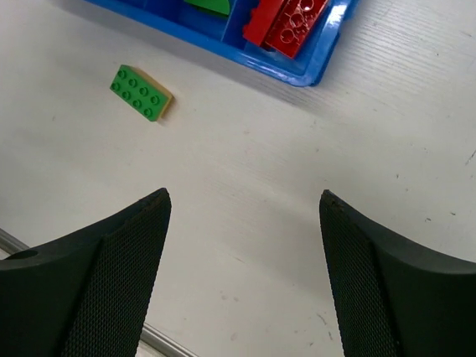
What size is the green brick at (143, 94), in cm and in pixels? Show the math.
Actual span ≈ 6.5 cm
Edges: (116, 74), (164, 110)
Apparent span = √((164 − 116)² + (110 − 74)²) = 60 px
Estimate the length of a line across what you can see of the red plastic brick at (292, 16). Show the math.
Actual span ≈ 3.1 cm
Edges: (282, 10), (311, 27)
Apparent span = √((311 − 282)² + (27 − 10)²) = 34 px
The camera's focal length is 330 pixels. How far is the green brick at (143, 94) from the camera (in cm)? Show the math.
Depth = focal length × actual span / apparent span = 330 × 6.5 / 60 = 35.8 cm
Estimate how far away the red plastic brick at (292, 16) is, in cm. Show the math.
Depth = focal length × actual span / apparent span = 330 × 3.1 / 34 = 30.1 cm
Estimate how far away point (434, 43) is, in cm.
29.5
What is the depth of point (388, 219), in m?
0.332
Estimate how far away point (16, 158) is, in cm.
45.9
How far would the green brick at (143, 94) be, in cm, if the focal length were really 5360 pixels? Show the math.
Depth = focal length × actual span / apparent span = 5360 × 6.5 / 60 = 580.7 cm
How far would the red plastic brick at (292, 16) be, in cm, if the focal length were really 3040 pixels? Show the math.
Depth = focal length × actual span / apparent span = 3040 × 3.1 / 34 = 277.2 cm
